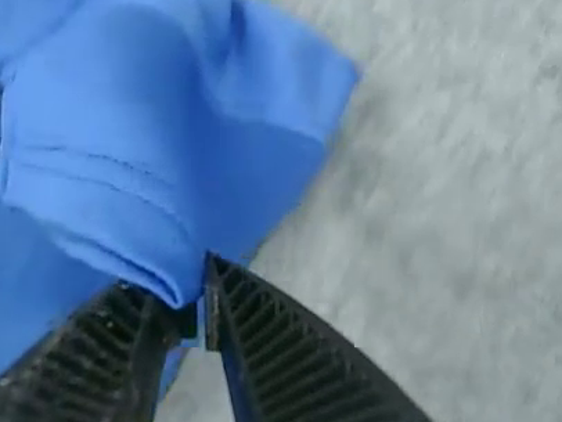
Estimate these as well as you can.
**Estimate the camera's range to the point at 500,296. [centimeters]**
33.6 cm

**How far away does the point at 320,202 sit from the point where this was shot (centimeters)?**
30.7 cm

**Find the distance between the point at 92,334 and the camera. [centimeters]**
10.3 cm

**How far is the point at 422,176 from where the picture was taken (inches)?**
12.5 in

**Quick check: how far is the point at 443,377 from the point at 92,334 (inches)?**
10.4 in

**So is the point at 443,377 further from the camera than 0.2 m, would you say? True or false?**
true

